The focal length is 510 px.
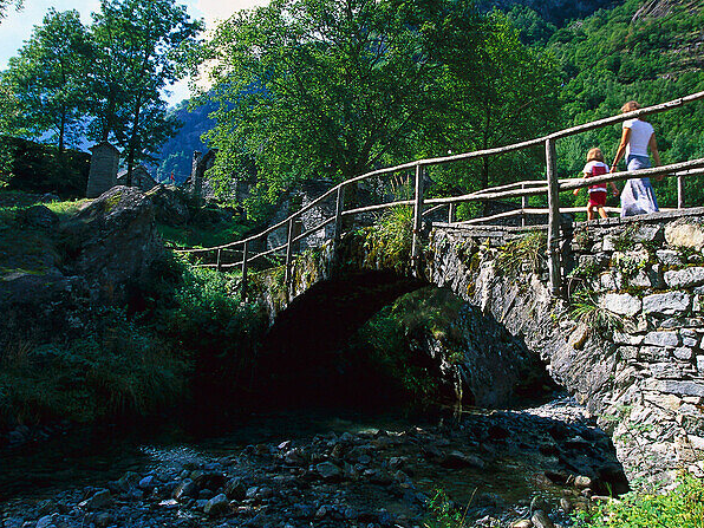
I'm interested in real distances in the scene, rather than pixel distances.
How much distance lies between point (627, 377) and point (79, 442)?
8.66 m

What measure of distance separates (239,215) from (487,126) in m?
16.1

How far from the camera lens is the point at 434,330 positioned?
13.4m

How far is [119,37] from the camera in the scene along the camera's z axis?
2978 cm

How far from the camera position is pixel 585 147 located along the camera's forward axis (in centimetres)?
4165

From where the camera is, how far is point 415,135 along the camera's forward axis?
19.6m

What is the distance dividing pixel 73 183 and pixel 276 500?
75.5 feet

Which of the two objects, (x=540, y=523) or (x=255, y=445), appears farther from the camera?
(x=255, y=445)

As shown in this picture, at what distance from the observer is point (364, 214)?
11.3m

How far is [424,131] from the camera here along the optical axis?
19.0 meters

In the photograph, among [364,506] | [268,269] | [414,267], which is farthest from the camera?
[268,269]

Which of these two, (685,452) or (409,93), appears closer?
(685,452)

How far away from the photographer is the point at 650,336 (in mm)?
4749

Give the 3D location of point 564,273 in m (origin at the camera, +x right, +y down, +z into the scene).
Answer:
(2.42, 0.09, 5.57)

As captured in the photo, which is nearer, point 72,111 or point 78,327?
point 78,327

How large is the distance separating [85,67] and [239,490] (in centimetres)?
2963

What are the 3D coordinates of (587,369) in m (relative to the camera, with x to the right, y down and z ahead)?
(2.52, 1.09, 5.28)

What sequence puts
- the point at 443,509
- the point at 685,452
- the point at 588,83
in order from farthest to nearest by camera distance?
the point at 588,83 → the point at 443,509 → the point at 685,452

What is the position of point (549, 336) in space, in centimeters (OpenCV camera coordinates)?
(228, 80, 569)

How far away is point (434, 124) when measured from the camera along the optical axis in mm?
18853

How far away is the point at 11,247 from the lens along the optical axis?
1196 centimetres

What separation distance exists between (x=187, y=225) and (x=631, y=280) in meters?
26.7

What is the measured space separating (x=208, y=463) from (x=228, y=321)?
5688 millimetres
